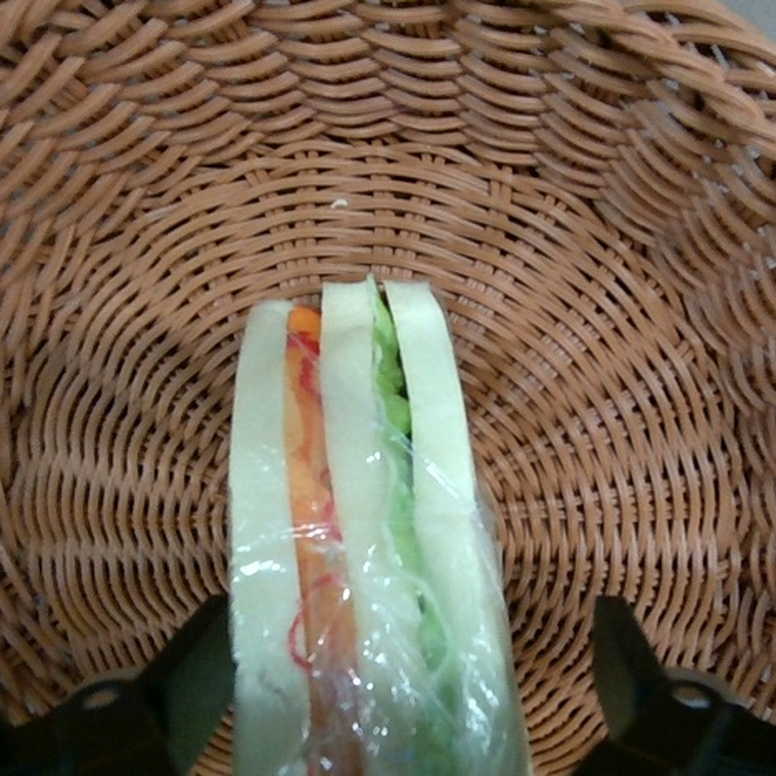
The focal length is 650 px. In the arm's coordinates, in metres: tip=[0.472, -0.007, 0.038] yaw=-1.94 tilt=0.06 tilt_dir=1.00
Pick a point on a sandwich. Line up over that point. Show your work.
Sandwich: at (363, 564)
Going straight down, the gripper lands at: (422, 610)
Gap right in the image: about -0.004 m
Gap up in the image: about 0.031 m
Image right, in the arm's axes = (cos(yaw), sin(yaw)) = (cos(-1.94), sin(-1.94)) = (-0.361, -0.933)
Image up, in the arm's axes = (-sin(yaw), cos(yaw)) = (0.933, -0.361)
Move = gap right * image right + gap up * image up = -0.004 * (-0.361, -0.933) + 0.031 * (0.933, -0.361) = (0.030, -0.007) m
New position = tip + move = (0.472, -0.007) + (0.030, -0.007) = (0.502, -0.014) m
Length of the move = sqrt(0.030^2 + (-0.007)^2) = 0.031 m
Lined up before moving (within 0.02 m)? 0.031 >= 0.02, so no
